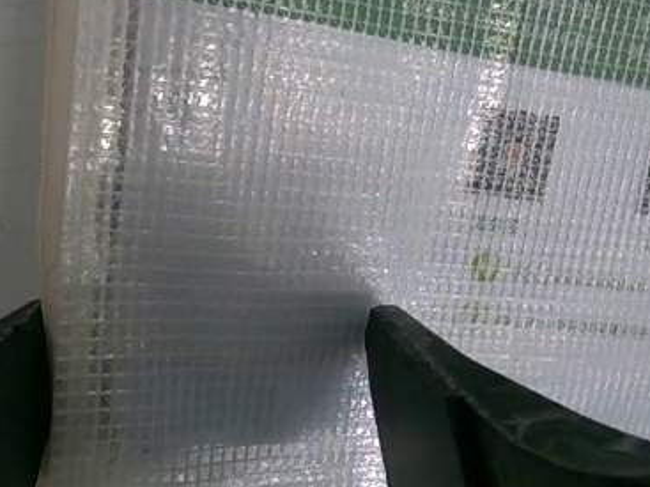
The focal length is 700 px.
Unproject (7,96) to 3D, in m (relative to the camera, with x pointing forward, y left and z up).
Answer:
(0.139, 0.067, 0.031)

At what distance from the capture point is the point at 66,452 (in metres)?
0.135

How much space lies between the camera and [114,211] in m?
0.128

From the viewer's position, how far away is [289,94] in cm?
13.6

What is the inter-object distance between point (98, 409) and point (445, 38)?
103 mm

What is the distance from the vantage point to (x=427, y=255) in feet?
0.511

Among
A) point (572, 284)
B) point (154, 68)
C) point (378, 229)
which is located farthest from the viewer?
point (572, 284)

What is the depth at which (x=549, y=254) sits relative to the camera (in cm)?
16.7

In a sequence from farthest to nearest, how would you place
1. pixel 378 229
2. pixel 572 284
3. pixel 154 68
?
pixel 572 284
pixel 378 229
pixel 154 68

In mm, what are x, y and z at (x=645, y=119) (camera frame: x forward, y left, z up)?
(167, -72, 28)

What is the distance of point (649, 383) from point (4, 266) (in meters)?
0.162

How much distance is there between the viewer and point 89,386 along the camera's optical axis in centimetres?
13.3

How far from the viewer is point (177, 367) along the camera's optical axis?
0.458 ft

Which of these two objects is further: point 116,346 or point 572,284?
point 572,284

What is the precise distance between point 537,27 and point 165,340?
0.102 meters

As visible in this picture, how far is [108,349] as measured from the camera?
0.437 feet

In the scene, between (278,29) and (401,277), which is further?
(401,277)

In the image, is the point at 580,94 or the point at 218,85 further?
the point at 580,94

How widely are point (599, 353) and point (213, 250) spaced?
0.336 feet

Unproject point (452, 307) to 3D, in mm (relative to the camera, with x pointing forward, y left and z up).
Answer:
(161, -28, -14)

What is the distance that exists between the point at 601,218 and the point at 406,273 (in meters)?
0.050

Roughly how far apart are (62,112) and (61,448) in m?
0.067

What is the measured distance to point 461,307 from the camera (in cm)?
16.2
